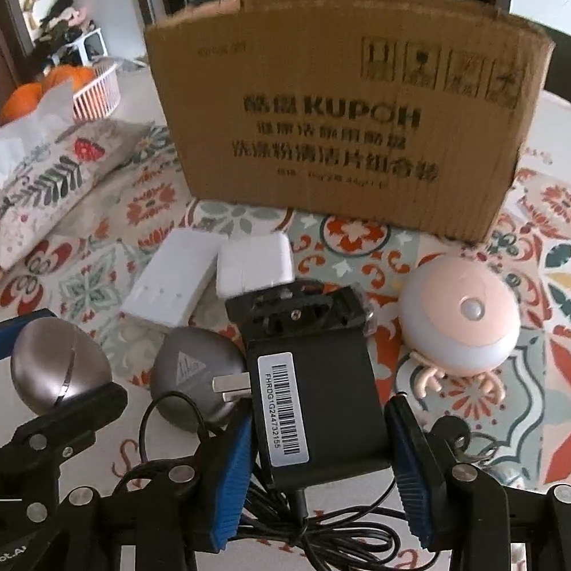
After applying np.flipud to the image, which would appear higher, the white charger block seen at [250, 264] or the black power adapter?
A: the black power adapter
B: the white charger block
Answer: A
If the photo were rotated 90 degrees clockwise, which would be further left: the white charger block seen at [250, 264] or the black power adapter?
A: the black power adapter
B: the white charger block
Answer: A
